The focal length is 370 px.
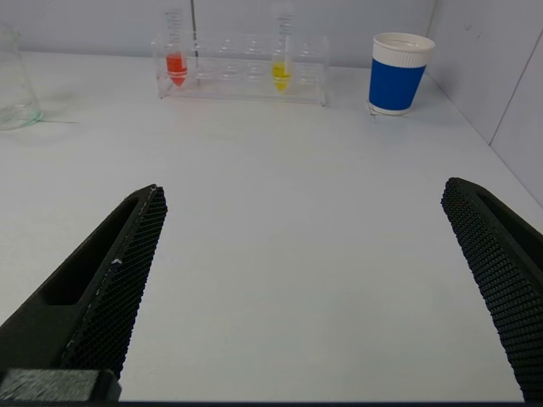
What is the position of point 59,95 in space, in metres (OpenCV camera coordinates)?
(-0.300, -0.153, 0.521)

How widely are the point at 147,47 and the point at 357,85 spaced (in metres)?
0.381

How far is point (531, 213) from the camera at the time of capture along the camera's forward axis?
13.71 inches

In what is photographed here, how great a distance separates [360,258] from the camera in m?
0.293

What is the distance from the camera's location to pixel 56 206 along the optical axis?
1.082 ft

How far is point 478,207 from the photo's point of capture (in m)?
0.101

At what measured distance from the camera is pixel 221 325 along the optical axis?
24.1 centimetres

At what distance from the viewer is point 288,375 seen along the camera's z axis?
0.215m

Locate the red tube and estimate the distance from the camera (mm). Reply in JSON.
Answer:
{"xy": [176, 66], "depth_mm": 508}

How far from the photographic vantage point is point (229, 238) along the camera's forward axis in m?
0.306

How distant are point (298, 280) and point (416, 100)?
0.402 m

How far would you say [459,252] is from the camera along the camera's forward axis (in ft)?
0.988

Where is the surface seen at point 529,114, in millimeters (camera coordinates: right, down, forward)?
(271, -94, 382)

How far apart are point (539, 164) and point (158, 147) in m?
0.401

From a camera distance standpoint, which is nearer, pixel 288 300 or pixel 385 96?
pixel 288 300

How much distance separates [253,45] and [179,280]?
0.518 meters

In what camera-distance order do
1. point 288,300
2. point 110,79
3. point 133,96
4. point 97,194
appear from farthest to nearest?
point 110,79 → point 133,96 → point 97,194 → point 288,300

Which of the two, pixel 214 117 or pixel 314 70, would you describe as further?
pixel 314 70
